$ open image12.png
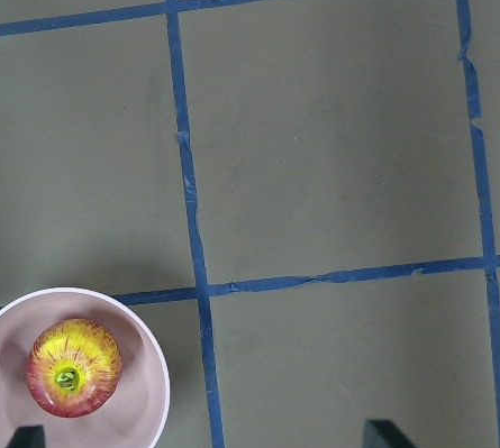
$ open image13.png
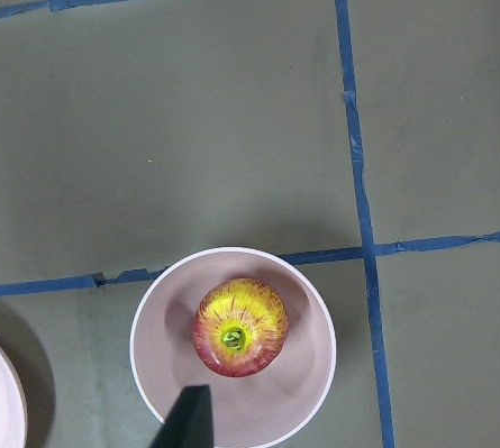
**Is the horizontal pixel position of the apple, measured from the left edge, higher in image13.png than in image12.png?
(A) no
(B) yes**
B

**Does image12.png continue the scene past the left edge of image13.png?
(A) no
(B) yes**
A

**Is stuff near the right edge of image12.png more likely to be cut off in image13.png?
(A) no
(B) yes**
B

